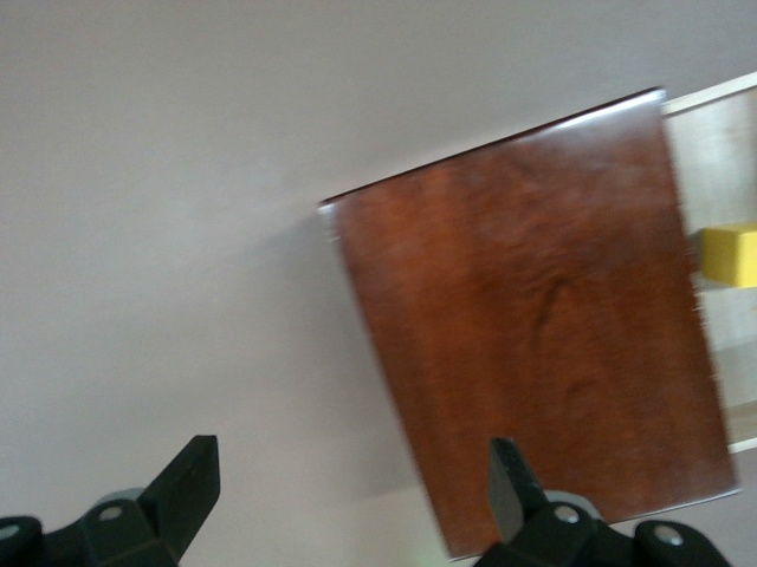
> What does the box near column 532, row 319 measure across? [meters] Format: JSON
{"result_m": 0.248}
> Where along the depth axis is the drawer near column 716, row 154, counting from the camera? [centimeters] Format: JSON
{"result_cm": 52.6}
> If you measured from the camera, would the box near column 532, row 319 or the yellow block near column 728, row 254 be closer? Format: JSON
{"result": "box"}
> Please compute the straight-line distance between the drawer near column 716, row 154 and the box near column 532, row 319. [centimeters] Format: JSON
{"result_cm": 36.3}
